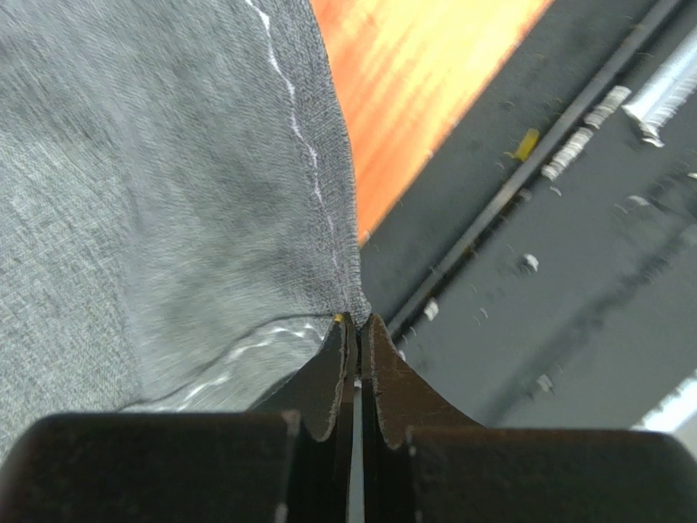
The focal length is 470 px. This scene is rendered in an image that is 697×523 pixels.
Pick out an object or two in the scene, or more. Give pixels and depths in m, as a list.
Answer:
- black rail [568, 240]: 0.188 m
- napkin [109, 196]: 0.184 m

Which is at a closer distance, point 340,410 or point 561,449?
point 561,449

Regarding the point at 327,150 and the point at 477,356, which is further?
the point at 477,356

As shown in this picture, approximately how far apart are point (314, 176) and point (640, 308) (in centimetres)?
14.8

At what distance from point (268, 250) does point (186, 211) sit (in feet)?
0.116

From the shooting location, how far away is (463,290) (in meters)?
0.198

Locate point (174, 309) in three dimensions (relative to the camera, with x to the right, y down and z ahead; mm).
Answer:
(-73, 20, 200)

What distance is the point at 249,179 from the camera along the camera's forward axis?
0.181 metres

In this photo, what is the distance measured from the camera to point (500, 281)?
0.642ft

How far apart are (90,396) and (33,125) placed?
0.117 m

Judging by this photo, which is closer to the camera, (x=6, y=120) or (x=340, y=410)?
(x=340, y=410)

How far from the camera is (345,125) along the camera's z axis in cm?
17.1

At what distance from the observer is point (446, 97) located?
172 millimetres

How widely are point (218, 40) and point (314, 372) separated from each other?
0.415ft

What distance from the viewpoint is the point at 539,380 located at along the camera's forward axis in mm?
210

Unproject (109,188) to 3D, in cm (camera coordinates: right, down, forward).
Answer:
(-9.1, -2.8, 18.3)

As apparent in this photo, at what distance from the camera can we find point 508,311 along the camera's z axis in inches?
7.86

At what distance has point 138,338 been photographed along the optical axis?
207mm
